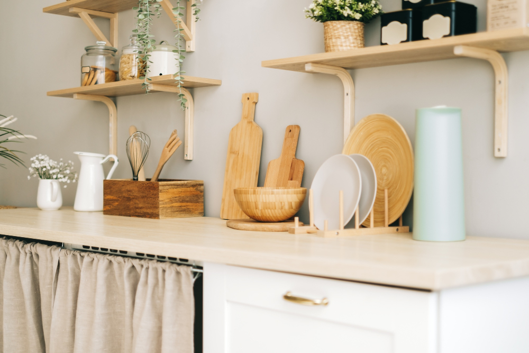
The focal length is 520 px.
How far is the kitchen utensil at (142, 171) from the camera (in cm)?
210.9
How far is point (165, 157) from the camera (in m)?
2.020
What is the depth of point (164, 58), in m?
1.945
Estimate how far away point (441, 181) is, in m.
1.278
